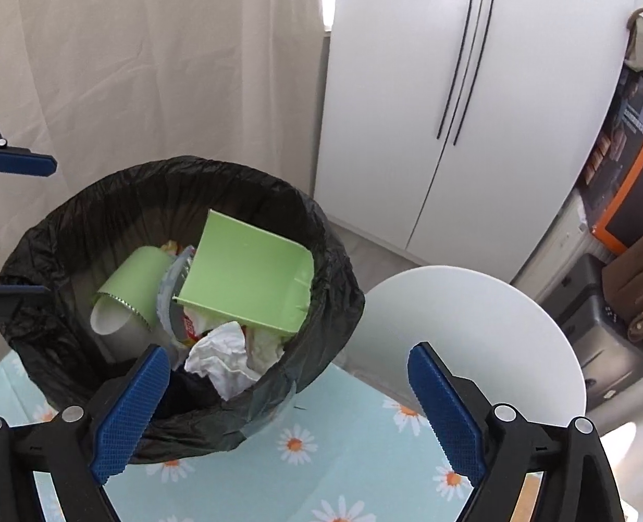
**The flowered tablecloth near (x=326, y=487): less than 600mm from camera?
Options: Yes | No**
Yes

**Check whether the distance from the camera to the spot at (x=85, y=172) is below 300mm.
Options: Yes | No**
No

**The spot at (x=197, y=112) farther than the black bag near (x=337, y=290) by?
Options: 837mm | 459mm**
459mm

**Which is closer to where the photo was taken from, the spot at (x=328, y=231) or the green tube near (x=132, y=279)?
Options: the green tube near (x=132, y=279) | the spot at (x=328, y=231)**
the spot at (x=328, y=231)

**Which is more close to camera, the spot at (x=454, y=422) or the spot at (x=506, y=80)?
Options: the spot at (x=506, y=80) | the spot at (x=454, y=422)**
the spot at (x=454, y=422)

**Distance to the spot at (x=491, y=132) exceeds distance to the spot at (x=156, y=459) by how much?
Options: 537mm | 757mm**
757mm

